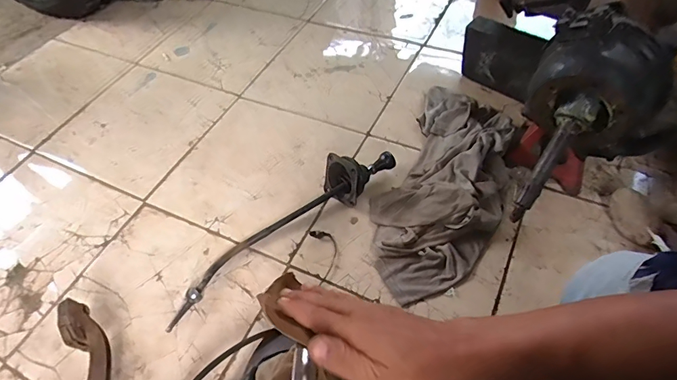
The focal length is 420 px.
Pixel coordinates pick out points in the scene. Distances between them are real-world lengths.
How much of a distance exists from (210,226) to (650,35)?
2.799ft

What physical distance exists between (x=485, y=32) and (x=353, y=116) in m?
0.374

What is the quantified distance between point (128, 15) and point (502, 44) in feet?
3.953

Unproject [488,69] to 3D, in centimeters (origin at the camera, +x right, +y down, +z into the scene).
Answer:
(38.3, -30.7, 107.9)

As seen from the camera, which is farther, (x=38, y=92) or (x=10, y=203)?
(x=38, y=92)

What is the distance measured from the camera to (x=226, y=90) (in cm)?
119.1

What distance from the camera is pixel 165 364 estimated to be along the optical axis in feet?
2.556

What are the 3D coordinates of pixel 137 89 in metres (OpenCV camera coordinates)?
(-0.575, -0.288, 1.210)

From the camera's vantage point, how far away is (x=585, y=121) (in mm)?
638

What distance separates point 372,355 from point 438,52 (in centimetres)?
106.6

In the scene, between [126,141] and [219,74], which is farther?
[219,74]

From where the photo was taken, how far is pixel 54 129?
1.136 meters

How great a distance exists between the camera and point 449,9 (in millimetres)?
1346

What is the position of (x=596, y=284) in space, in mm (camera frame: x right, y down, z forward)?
(239, 88, 392)

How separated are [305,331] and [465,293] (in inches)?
20.28

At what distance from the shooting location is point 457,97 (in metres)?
1.099

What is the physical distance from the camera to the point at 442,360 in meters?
0.332

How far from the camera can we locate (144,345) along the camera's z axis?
0.801m

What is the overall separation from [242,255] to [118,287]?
0.263 meters

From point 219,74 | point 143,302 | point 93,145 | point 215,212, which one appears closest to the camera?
point 143,302

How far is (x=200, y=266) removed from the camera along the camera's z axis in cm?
88.6

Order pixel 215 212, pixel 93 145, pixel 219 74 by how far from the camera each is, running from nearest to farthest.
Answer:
pixel 215 212
pixel 93 145
pixel 219 74

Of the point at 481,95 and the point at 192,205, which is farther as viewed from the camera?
the point at 481,95
